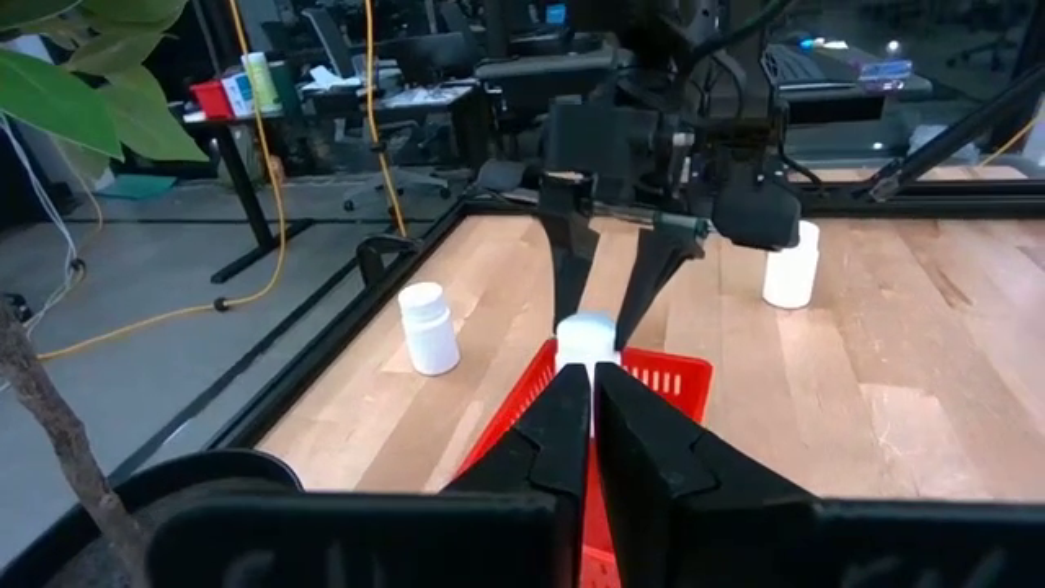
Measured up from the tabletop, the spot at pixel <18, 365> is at 201 millimeters.
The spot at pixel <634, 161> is 200 millimeters above the tabletop.
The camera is 284 millimeters above the tabletop.
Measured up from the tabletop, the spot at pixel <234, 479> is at 85 millimeters.
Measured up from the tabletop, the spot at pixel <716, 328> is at 0 millimeters.
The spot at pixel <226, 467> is 91 millimeters above the tabletop.
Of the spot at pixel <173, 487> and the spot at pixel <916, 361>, the spot at pixel <173, 487> is higher.
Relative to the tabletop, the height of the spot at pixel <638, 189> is 173 millimeters.
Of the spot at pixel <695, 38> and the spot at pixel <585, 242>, the spot at pixel <695, 38> is higher.
